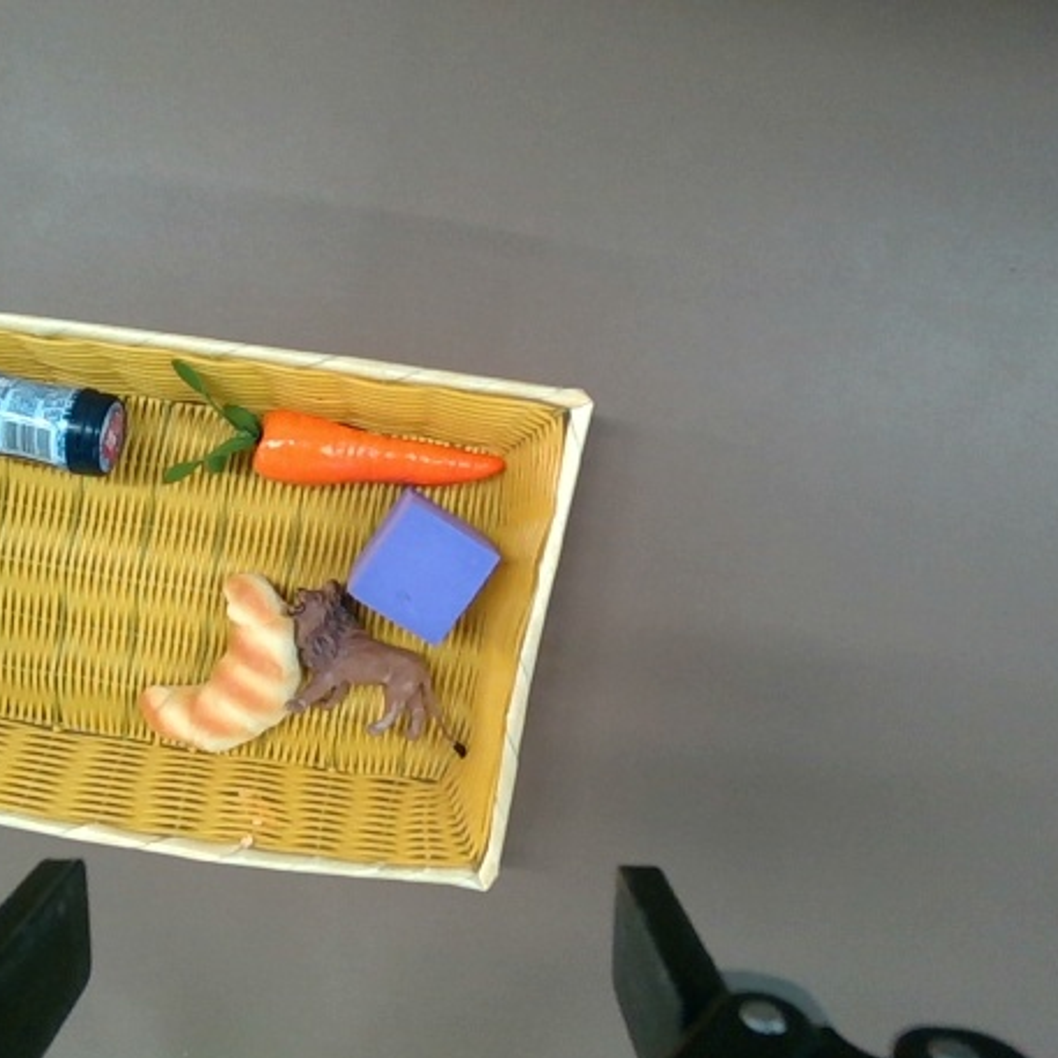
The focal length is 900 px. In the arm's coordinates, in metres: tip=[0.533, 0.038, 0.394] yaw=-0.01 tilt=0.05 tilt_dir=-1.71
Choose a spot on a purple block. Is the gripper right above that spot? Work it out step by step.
Purple block: at (422, 568)
Where the gripper would land: (398, 566)
Offset right in the picture ≈ 0.013 m
Offset up in the picture ≈ -0.001 m
Picture right, in the arm's axes = (cos(yaw), sin(yaw)) = (cos(-0.01), sin(-0.01)) = (1.000, -0.010)
Picture up, in the arm's axes = (-sin(yaw), cos(yaw)) = (0.010, 1.000)
Move = offset right × picture right + offset up × picture up = 0.013 × (1.000, -0.010) + (-0.001) × (0.010, 1.000) = (0.013, -0.001) m
Goal = tip + move = (0.533, 0.038) + (0.013, -0.001) = (0.546, 0.037) m
Distance to move = √(0.013² + (-0.001)²) = 0.013 m
Lined up (within 0.02 m)? 0.013 < 0.02, so yes
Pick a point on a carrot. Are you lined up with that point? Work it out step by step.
Carrot: at (304, 450)
Where the gripper would land: (398, 566)
Offset right in the picture ≈ -0.053 m
Offset up in the picture ≈ 0.063 m
Picture right, in the arm's axes = (cos(yaw), sin(yaw)) = (cos(-0.01), sin(-0.01)) = (1.000, -0.010)
Picture up, in the arm's axes = (-sin(yaw), cos(yaw)) = (0.010, 1.000)
Move = offset right × picture right + offset up × picture up = -0.053 × (1.000, -0.010) + 0.063 × (0.010, 1.000) = (-0.052, 0.064) m
Goal = tip + move = (0.533, 0.038) + (-0.052, 0.064) = (0.481, 0.102) m
Distance to move = √((-0.052)² + 0.064²) = 0.082 m
Lined up (within 0.02 m)? 0.082 ≥ 0.02, so no
